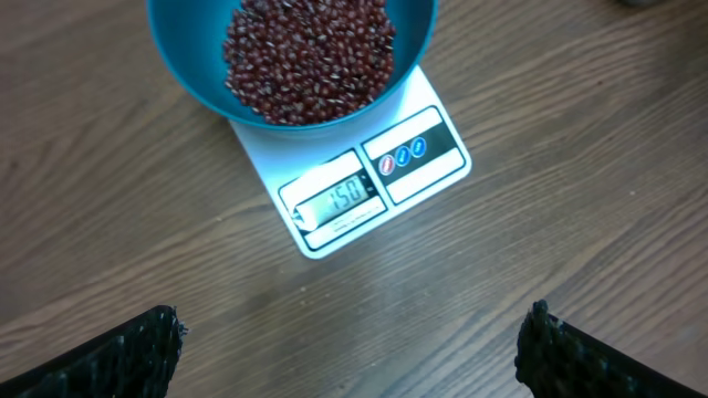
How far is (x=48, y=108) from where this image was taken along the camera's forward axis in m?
0.30

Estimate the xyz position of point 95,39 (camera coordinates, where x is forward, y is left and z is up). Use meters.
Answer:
(0.308, 0.225, 0.139)

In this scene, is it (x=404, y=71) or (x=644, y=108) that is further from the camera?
(x=644, y=108)

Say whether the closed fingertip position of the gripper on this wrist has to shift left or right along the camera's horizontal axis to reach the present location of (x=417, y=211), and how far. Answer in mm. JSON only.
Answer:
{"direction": "right", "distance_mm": 52}

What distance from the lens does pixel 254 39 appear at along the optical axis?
259 mm

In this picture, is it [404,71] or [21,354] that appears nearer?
[404,71]

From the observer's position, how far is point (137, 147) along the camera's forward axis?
0.973ft

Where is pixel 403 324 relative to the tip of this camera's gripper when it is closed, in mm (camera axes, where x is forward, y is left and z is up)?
(189, -39, -65)

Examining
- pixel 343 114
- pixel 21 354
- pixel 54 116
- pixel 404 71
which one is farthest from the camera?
pixel 54 116

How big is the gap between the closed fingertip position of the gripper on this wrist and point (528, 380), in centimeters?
5.0

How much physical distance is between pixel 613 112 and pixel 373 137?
0.21 meters

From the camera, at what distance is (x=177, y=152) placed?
0.30m

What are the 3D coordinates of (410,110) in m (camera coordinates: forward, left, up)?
(0.282, -0.044, 0.071)

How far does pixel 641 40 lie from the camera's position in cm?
31.8

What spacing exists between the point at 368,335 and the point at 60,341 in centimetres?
24.0

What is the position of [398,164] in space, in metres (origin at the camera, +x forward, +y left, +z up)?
(0.280, -0.034, 0.028)

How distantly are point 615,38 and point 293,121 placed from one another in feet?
0.98

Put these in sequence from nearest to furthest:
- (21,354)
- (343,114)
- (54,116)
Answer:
(343,114)
(21,354)
(54,116)

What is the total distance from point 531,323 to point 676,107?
1.115 feet

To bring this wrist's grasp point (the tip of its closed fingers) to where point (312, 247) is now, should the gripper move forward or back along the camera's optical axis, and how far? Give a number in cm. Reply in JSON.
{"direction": "forward", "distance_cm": 17.9}

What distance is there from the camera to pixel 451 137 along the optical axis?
0.28 metres

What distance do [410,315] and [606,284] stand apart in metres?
0.16

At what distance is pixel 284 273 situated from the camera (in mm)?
286

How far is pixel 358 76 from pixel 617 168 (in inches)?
9.25

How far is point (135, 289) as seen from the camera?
282 mm

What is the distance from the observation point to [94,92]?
0.30 metres

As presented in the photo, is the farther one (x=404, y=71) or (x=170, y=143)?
(x=170, y=143)
